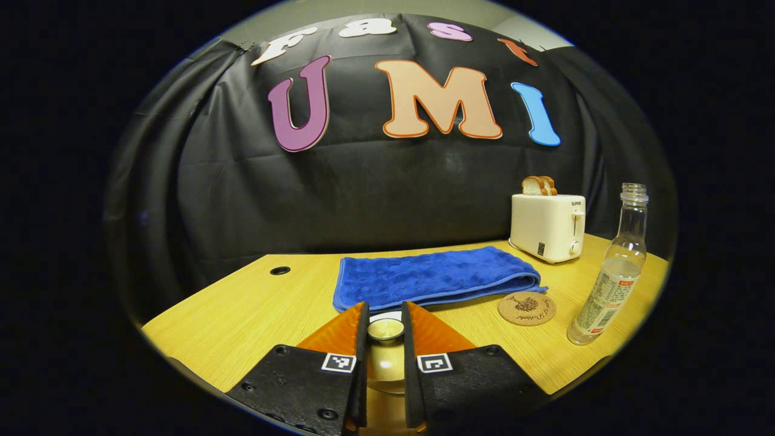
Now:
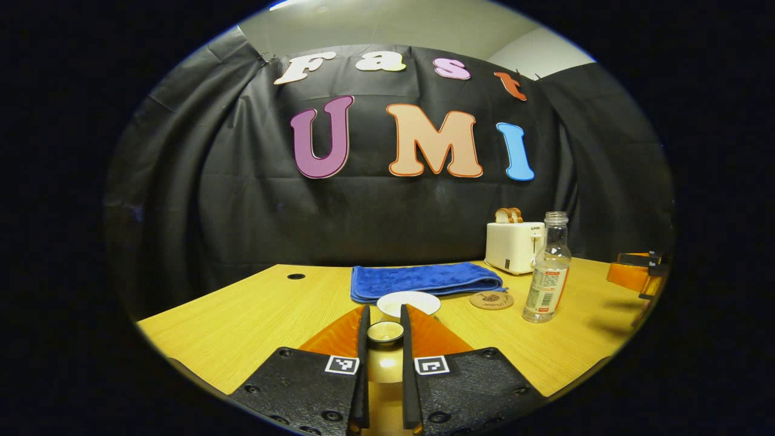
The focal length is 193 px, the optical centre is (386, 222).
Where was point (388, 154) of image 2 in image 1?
[381, 113]
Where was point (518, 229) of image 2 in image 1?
[555, 204]
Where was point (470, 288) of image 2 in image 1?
[498, 290]
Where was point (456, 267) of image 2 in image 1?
[477, 255]
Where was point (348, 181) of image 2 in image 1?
[335, 150]
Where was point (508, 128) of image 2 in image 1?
[524, 88]
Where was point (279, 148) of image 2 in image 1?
[258, 125]
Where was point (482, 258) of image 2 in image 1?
[506, 237]
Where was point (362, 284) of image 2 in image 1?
[349, 285]
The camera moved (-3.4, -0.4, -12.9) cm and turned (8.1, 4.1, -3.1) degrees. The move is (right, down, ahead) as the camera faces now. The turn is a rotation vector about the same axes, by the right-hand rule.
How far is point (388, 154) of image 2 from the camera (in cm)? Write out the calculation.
Match in image 1: (381, 113)
Lens distortion: too large to triangulate
Depth by eye ≈ 60.8 cm
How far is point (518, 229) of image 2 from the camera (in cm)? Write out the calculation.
Match in image 1: (555, 204)
Lens distortion: too large to triangulate
Depth by eye ≈ 42.9 cm
